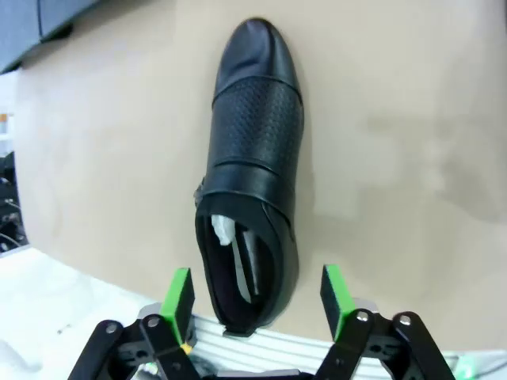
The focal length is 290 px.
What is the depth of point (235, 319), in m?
0.217
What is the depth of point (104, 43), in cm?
32.2
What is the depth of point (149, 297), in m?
0.379
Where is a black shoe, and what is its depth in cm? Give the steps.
Location: (253, 158)
Opposite edges: (205, 175), (295, 179)
Size in the image = √((295 - 205)² + (179 - 175)²) = 90 px
Physical size ≈ 6.9 cm
Distance from the camera = focal length · physical size / size in the image = 290 · 6.9 / 90 = 22.2 cm
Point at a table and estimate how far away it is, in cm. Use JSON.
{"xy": [412, 158], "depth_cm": 22.4}
